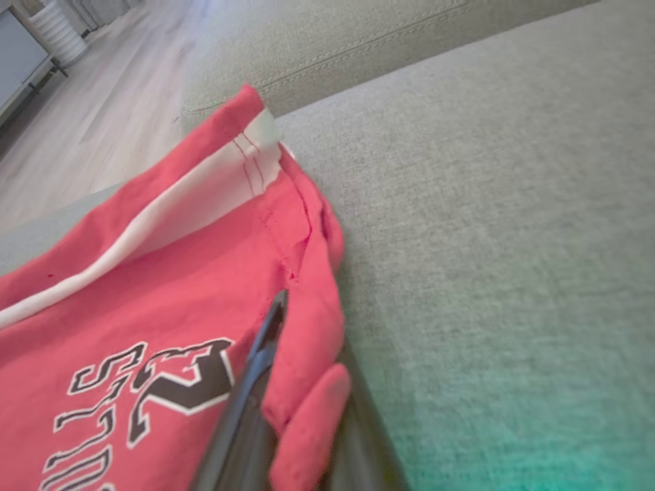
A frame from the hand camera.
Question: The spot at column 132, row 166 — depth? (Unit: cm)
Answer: It's 108.5 centimetres away.

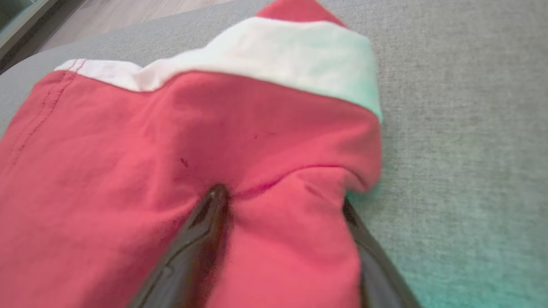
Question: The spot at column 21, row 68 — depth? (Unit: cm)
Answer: It's 33.4 centimetres away.

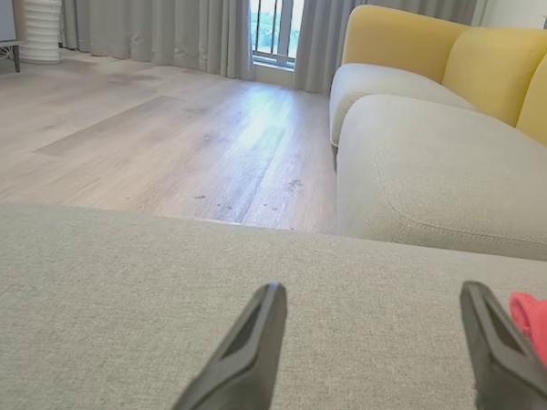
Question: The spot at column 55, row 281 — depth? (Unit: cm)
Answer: It's 30.8 centimetres away.

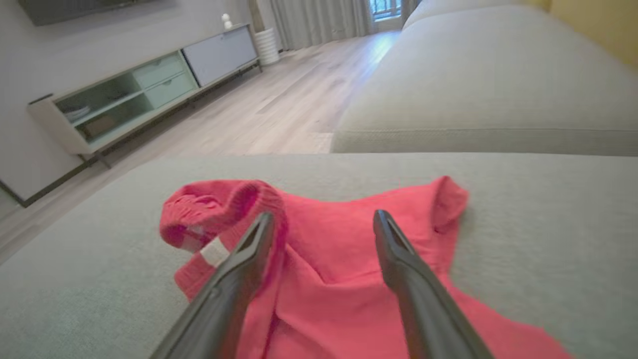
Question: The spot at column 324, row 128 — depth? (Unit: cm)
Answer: It's 130.0 centimetres away.

